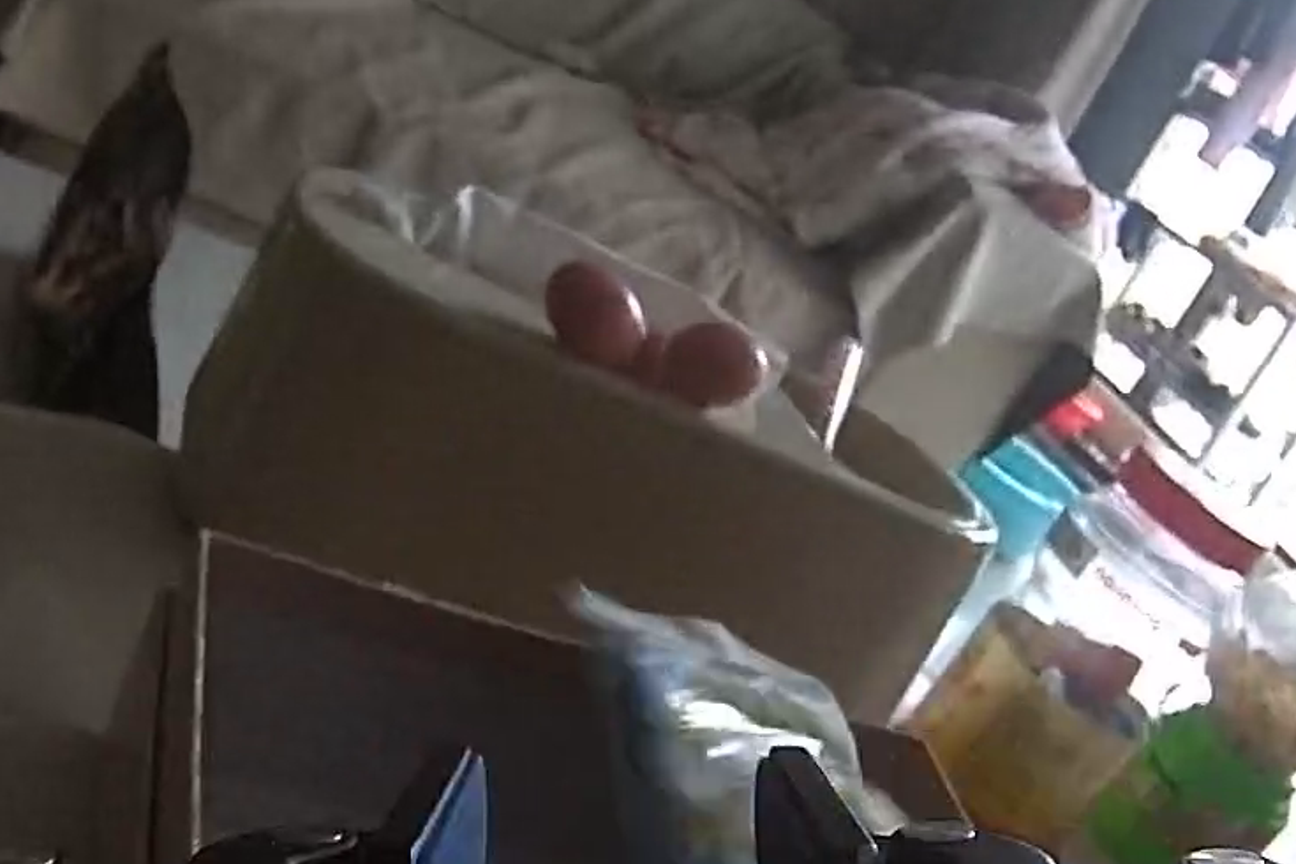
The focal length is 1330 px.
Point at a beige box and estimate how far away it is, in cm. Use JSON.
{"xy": [388, 427], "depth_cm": 33.1}
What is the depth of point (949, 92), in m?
1.89
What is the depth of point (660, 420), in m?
0.34
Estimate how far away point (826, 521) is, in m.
0.37
